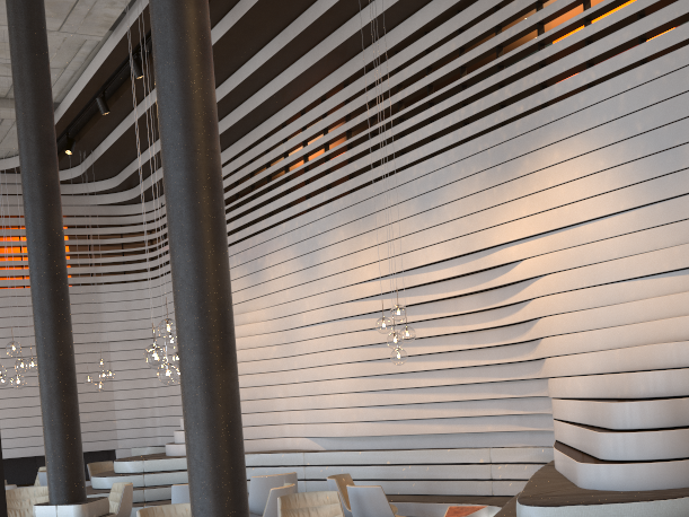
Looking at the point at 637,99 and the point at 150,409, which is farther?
the point at 150,409

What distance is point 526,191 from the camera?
895cm

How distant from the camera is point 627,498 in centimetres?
540

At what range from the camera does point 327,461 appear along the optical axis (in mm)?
12166

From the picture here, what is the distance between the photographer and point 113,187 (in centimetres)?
1843

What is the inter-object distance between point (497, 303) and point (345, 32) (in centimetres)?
355

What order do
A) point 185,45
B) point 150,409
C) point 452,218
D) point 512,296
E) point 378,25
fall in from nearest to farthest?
1. point 185,45
2. point 512,296
3. point 452,218
4. point 378,25
5. point 150,409

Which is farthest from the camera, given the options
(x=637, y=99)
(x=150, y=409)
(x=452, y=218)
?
(x=150, y=409)

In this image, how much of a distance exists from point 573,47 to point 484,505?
176 inches

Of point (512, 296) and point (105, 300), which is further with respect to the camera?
point (105, 300)

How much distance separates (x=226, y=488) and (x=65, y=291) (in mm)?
4810

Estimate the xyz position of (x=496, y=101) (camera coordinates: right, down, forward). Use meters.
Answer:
(1.39, -1.41, 9.36)

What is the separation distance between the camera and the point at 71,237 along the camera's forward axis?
76.1ft

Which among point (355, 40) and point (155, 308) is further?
point (155, 308)

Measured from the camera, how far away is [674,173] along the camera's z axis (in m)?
7.43

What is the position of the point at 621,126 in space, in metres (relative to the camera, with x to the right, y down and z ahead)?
(2.16, -1.01, 7.93)

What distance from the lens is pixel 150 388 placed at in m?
18.2

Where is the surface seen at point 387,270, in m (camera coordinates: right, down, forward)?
(0.47, 0.14, 11.08)

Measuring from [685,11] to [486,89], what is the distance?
2.44 meters

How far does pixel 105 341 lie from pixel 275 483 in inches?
324

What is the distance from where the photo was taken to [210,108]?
21.7 feet

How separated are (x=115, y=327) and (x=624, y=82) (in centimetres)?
1257

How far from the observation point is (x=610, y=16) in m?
8.08
